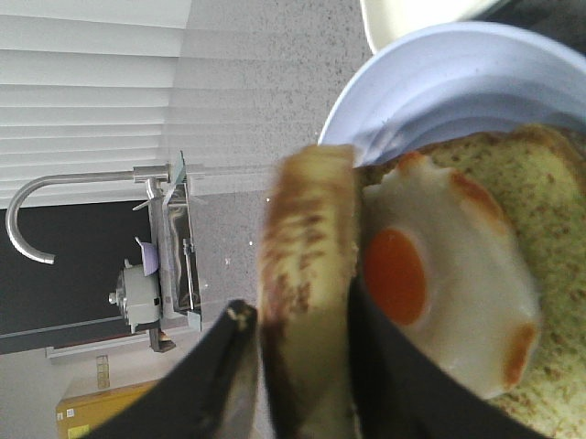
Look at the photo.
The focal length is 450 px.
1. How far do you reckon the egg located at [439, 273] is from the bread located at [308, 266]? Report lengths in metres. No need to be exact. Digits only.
0.07
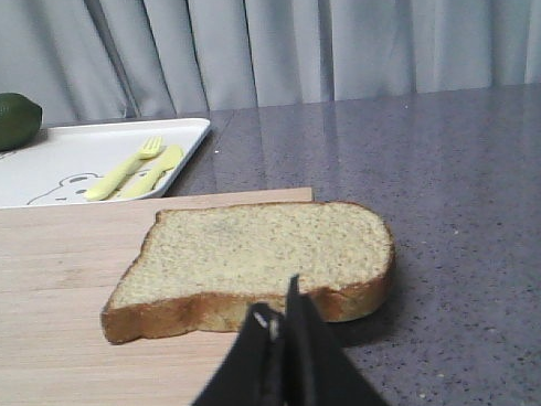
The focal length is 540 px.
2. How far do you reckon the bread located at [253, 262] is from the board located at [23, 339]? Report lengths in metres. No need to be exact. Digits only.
0.12
